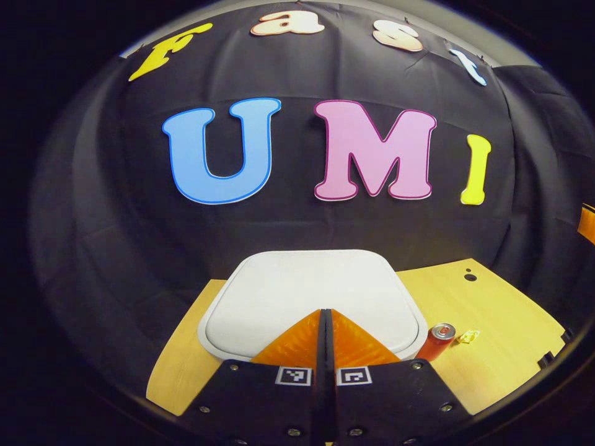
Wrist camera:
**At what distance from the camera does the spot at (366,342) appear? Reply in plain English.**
The spot at (366,342) lies at roughly 92 mm from the camera.

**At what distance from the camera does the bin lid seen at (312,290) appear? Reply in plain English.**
The bin lid seen at (312,290) lies at roughly 205 mm from the camera.

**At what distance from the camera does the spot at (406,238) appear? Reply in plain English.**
The spot at (406,238) lies at roughly 571 mm from the camera.

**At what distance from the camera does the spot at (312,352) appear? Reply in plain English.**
The spot at (312,352) lies at roughly 87 mm from the camera.

